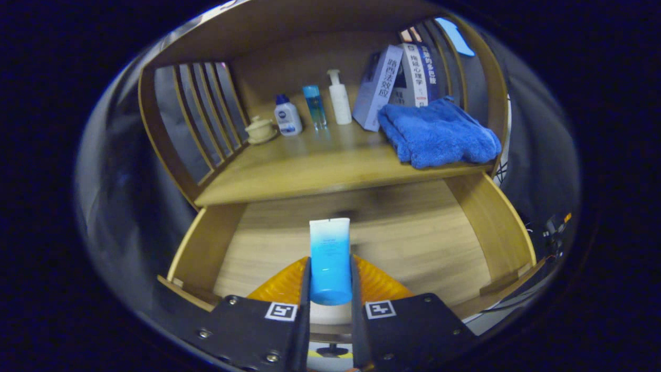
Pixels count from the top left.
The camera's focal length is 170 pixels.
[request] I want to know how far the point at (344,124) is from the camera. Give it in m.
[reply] I'd say 0.453 m.
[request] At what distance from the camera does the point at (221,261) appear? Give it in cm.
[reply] About 26.5 cm.
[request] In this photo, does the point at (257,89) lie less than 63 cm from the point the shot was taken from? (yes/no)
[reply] yes
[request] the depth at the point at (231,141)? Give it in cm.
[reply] 40.2 cm from the camera.
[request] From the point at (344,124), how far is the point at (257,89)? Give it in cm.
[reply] I get 30.2 cm.
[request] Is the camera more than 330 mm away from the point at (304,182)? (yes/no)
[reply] no
